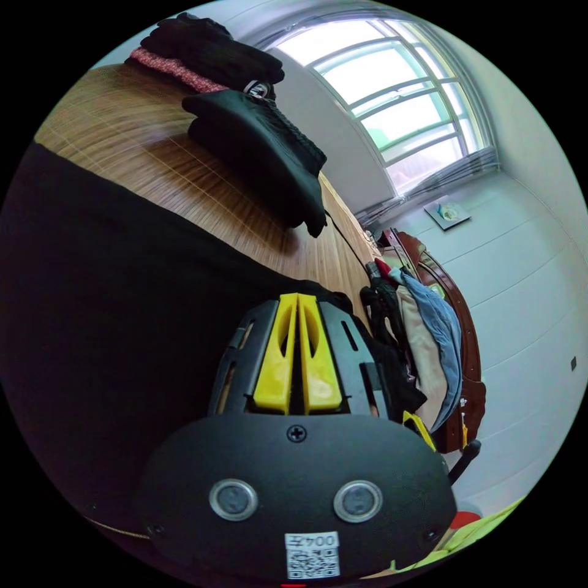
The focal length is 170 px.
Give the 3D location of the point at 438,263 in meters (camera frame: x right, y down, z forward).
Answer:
(2.150, -0.547, 2.042)

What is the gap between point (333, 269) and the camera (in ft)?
1.978

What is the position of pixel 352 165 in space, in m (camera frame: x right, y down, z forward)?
(0.997, -2.326, 2.384)

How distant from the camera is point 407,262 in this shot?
2221 millimetres

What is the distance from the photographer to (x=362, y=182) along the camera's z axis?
2621mm

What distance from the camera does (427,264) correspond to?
2.157 meters

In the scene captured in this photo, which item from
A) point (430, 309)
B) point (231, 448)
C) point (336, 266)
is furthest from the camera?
point (430, 309)

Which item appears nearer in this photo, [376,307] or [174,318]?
[174,318]

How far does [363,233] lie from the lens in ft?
7.367

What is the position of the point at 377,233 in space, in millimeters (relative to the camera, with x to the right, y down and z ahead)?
(1641, -1321, 3076)

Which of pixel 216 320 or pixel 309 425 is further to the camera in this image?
pixel 216 320

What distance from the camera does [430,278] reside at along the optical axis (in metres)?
2.049

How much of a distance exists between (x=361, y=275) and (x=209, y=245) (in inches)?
36.49

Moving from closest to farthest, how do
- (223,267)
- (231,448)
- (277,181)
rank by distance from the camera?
(231,448) < (223,267) < (277,181)

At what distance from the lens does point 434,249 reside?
7.309 feet

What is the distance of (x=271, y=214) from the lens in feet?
1.310

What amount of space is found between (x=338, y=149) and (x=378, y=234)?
68.65 inches

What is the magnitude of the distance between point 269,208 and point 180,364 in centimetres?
39.5

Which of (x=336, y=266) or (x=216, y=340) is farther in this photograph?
(x=336, y=266)

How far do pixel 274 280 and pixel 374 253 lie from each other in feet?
7.667

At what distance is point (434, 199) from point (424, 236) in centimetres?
104.5

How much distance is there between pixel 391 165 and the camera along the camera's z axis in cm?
232.7

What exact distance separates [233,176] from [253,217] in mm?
127
